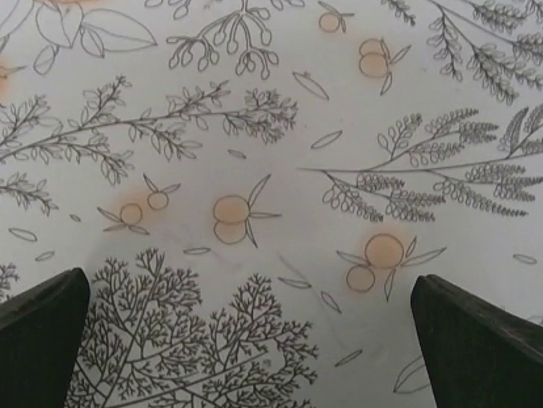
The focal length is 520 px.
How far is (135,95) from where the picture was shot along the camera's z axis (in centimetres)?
16.3

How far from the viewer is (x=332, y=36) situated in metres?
0.170

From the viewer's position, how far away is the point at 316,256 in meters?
0.155

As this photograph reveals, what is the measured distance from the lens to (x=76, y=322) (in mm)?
138

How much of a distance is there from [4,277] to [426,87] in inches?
5.65

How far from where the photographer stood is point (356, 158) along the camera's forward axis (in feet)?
0.532

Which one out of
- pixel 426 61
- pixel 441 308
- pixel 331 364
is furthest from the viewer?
pixel 426 61

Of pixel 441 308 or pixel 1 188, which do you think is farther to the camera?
pixel 1 188

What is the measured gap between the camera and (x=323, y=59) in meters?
0.168

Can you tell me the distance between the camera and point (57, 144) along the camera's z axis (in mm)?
159

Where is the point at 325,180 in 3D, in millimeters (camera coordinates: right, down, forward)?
(17, -7, 160)

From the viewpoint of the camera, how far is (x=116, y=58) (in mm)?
166

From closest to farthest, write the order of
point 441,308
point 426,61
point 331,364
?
point 441,308 → point 331,364 → point 426,61

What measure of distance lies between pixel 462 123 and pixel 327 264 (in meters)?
0.063

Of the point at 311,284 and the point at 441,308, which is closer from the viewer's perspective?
the point at 441,308

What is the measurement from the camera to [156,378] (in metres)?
0.146

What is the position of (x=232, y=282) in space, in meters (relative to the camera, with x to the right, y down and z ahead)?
(-0.012, 0.023, 0.153)

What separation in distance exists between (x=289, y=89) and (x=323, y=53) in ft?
0.056

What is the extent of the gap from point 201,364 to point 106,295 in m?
0.034

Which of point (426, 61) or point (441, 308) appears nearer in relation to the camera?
point (441, 308)

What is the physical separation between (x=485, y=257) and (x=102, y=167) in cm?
12.0

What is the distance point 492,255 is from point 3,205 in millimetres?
150

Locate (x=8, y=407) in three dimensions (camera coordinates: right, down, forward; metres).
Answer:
(-0.053, 0.041, 0.100)
